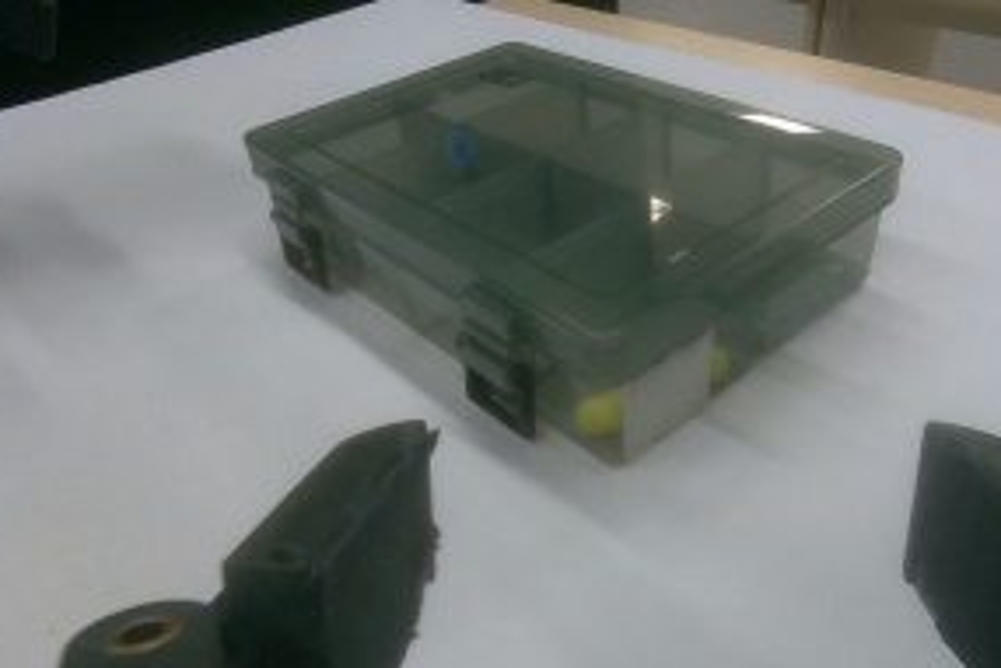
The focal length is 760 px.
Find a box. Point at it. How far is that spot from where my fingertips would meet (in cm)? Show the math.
Where the fingertips would meet: pixel (664, 479), depth ~ 11.2 cm
Box: pixel (603, 225), depth ~ 22.6 cm
Ahead = object depth - fingertip depth = 22.6 - 11.2 = 11.4 cm
Right of the fingertips ~ -0.9 cm
Down from the fingertips ~ -6.7 cm
Straight-line distance = sqrt(ahead**2 + right**2 + down**2) = sqrt(11.4**2 + (-0.9)**2 + (-6.7)**2) = 13.3 cm
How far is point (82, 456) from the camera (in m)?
0.227
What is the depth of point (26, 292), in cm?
29.8
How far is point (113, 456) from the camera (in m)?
0.226
